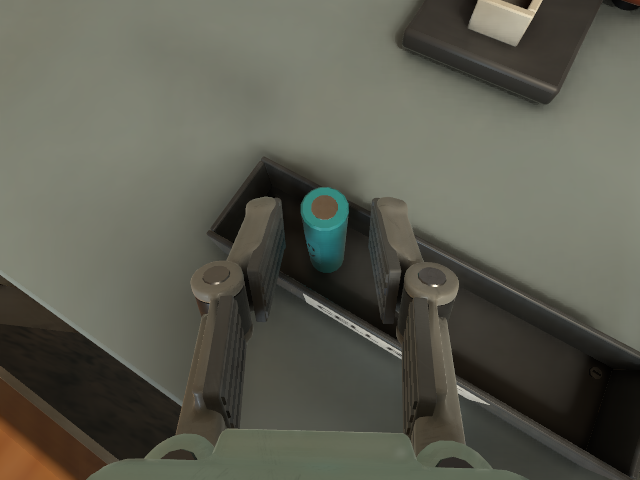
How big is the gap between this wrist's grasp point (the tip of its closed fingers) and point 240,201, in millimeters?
64

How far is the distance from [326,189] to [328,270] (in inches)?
2.42

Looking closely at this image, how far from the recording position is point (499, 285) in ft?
0.520

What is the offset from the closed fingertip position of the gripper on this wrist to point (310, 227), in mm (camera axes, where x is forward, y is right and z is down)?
(-6, -6, -6)

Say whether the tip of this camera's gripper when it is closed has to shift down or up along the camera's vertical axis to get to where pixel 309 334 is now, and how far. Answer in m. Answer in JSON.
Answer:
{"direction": "down", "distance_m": 0.047}

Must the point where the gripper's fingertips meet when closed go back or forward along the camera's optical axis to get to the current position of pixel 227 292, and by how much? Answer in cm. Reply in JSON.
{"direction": "back", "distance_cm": 3.7}

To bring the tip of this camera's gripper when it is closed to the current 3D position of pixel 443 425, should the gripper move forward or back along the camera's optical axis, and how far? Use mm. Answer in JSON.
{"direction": "back", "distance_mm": 61}

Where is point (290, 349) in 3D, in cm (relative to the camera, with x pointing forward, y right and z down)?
(18.0, -1.5, 5.5)

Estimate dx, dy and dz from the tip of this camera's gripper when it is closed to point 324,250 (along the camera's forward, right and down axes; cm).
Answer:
(1.5, 0.0, 0.3)

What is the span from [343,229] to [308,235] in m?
0.015

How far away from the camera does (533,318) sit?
16.9 cm

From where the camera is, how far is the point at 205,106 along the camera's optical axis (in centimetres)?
23.2

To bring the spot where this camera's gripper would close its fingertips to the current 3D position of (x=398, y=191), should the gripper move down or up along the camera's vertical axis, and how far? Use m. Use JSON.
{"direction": "up", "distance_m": 0.030}

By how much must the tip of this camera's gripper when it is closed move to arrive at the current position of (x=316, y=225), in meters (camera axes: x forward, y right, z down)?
(-0.007, -0.004, -0.007)

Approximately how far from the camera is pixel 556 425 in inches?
6.41

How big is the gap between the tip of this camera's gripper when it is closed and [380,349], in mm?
74

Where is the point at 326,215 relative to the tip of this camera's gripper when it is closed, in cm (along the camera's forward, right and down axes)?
(-0.7, 0.0, -1.0)

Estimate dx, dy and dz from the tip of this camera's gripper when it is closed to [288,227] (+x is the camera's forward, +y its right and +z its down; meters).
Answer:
(0.063, -0.020, -0.008)

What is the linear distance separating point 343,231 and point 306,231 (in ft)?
0.048

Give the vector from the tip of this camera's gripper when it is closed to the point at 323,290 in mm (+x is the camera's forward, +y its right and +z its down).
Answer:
(50, 0, 25)
